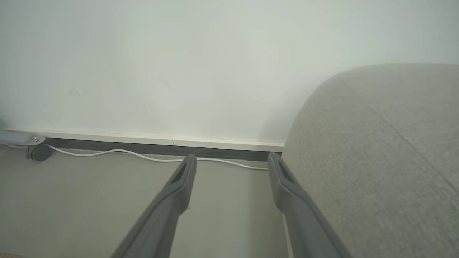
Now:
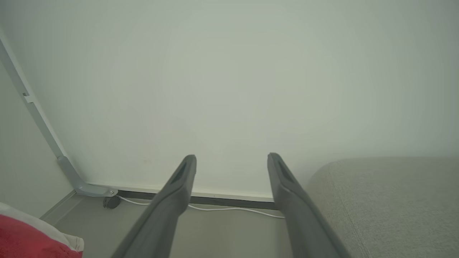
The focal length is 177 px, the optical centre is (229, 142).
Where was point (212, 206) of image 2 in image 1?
[172, 157]
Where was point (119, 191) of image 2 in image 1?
[47, 138]
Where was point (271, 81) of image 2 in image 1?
out of view
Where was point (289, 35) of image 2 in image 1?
out of view
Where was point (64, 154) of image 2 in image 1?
out of view
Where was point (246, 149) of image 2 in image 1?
[213, 70]
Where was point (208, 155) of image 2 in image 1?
[157, 81]
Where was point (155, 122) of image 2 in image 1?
[67, 22]
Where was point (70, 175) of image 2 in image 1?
out of view
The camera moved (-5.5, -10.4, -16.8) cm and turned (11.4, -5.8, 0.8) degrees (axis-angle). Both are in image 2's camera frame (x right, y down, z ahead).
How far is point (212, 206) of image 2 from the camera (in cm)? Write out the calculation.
In image 1: (172, 157)
Lens distortion: small
Without the rotation = (172, 157) rotated by (-11.4, 5.8, -0.8) degrees = (190, 193)
Shift in x = 190 - 212 = -22 px
Pixels from centre = 190 - 229 = -39 px
Depth = (focal length · move right - pixels from centre · move ahead) / shift = (177 · (-5.5) - (-39) · (-16.8)) / (-22) = (-973.5 - 655.2) / (-22) = -1628.7 / (-22) = 74.0 cm
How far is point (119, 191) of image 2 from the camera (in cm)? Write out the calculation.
In image 1: (47, 138)
Lens distortion: too large to triangulate
Depth ≈ 80.8 cm
